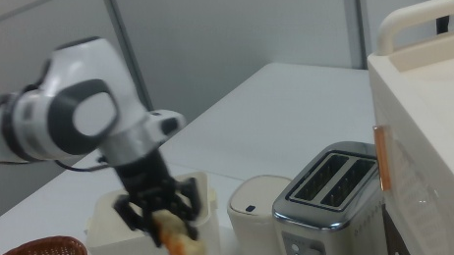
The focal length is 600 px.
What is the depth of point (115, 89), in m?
0.82
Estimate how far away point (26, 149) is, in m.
0.78
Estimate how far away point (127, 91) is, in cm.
83.7
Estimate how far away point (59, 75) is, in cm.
77.3
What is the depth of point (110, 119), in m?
0.79
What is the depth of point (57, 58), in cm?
79.2
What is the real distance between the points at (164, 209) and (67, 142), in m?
0.23
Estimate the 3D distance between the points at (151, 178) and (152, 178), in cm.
0.2
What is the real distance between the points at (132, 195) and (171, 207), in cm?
6.5
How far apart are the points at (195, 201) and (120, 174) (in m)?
0.12
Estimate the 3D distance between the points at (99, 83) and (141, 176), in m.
0.16
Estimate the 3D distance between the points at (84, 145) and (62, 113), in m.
0.05
